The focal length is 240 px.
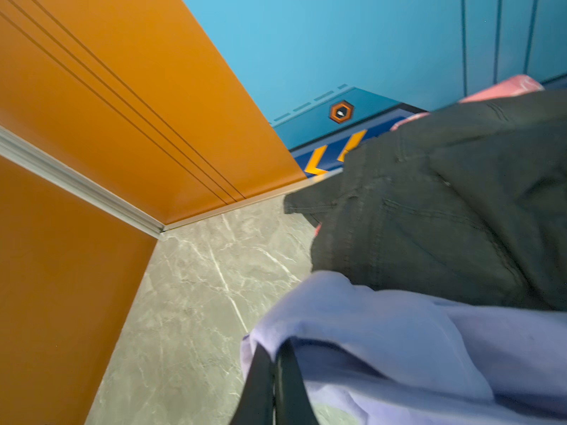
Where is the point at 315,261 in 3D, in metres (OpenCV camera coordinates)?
(0.046, 0.067, 0.357)

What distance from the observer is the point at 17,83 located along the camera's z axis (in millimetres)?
449

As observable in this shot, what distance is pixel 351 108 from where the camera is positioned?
440 mm

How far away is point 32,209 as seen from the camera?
0.595 m

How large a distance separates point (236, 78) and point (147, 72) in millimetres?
163

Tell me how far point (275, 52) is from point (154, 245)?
77.2 centimetres

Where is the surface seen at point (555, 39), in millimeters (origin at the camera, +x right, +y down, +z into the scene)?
(371, -221, 335)

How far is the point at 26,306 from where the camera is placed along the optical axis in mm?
558

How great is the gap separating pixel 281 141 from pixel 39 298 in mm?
703

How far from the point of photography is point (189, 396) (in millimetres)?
451

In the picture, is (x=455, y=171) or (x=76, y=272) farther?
(x=76, y=272)

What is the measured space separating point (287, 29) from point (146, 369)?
2.296 ft

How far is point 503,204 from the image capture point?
23.6 cm

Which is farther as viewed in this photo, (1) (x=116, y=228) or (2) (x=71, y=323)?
(1) (x=116, y=228)

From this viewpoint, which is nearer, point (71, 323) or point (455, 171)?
point (455, 171)

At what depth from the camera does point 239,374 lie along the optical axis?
0.421 metres

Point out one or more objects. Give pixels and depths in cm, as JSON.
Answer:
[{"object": "blue wall", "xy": [383, 44], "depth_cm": 35.4}]

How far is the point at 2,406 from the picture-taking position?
0.503 metres
